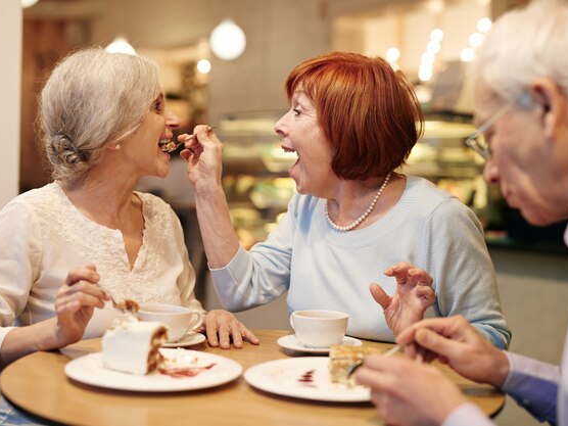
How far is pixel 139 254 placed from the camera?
2.21 m

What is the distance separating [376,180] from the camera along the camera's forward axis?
2288 millimetres

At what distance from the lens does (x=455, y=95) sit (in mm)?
4924

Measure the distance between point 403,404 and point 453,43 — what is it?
686 cm

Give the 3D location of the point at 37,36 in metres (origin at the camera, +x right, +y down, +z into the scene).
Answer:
(-3.66, -2.62, 11.26)

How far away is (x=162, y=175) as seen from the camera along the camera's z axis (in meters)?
2.29

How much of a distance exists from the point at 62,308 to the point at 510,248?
342 centimetres

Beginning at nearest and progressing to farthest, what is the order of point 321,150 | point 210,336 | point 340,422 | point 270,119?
point 340,422, point 210,336, point 321,150, point 270,119

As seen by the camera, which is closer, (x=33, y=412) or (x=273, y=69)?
(x=33, y=412)

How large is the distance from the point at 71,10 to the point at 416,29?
560cm

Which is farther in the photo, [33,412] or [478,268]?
[478,268]

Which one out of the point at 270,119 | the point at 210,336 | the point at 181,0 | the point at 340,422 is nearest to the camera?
the point at 340,422

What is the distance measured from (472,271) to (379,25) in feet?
21.0

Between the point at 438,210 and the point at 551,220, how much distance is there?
2.42 feet

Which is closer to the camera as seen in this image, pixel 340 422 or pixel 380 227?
pixel 340 422

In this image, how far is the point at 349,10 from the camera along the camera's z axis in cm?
735

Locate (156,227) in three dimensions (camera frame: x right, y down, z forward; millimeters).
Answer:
(-396, 45, 2360)

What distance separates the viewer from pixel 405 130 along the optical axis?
7.32ft

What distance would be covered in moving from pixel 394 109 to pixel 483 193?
2.77 metres

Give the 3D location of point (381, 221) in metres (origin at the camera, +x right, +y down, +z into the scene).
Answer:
(0.28, 0.02, 2.18)

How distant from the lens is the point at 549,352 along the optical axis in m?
4.32

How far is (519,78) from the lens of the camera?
4.08 ft

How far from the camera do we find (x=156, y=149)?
7.45 feet
